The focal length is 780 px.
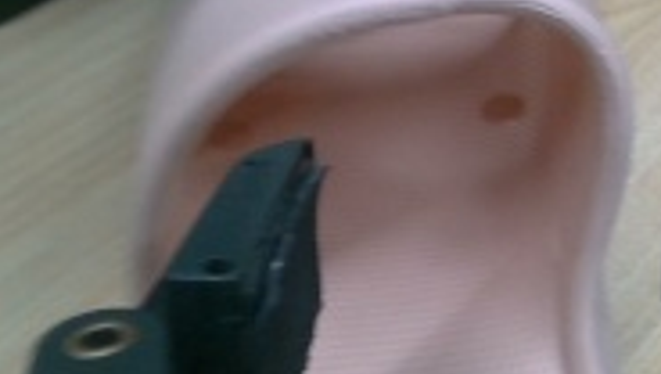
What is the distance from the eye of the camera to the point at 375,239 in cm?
19.1

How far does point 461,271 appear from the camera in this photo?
0.609ft

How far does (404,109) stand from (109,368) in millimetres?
143

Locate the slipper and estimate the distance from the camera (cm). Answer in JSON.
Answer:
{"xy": [407, 170], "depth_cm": 19.6}

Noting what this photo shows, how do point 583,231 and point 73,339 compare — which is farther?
point 583,231

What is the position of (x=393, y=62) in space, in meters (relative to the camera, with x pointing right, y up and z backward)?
(0.017, 0.032, -0.200)

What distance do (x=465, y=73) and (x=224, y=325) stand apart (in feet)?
0.452

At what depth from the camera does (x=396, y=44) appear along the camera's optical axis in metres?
0.200

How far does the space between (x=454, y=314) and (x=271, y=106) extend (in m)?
0.071

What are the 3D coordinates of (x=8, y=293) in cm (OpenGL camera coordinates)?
(-7.3, -2.4, -18.8)

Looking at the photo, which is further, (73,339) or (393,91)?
(393,91)

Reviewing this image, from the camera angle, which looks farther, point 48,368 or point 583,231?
point 583,231

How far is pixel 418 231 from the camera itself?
0.628 feet

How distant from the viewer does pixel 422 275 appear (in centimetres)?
18.6

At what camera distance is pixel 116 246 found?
0.193 meters

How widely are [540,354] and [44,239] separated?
0.394 ft

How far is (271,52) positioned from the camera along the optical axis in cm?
12.4

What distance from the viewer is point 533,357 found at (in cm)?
17.3
